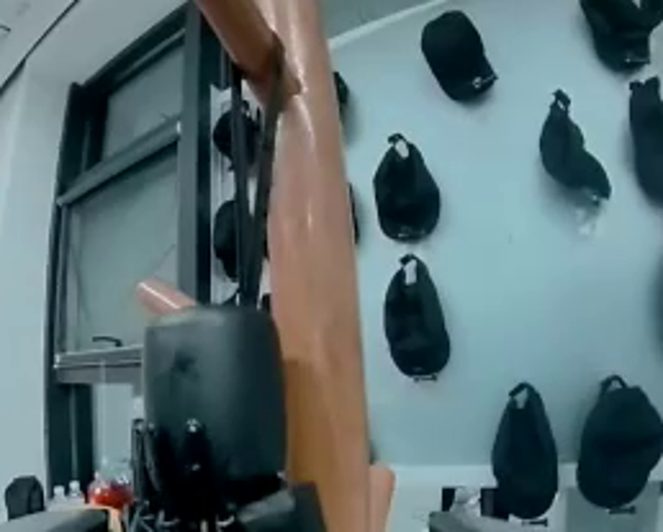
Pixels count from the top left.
- From the camera's point of view, which is nearer: the spot at pixel [376, 443] or the spot at pixel [16, 451]?
- the spot at pixel [376, 443]
- Looking at this photo, what's the depth of the point near [325, 337]?
- roughly 12.5 cm
- Which sits in front relative to the camera, the spot at pixel [504, 176] or the spot at pixel [389, 14]?
- the spot at pixel [504, 176]
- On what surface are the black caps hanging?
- On the pale wall
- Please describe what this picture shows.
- The picture shows an indoor scene with a smooth, orange-brown post-like object and a dark, rounded block-like object in the foreground, in front of a pale wall hung with numerous black caps and beside a dark-framed window.
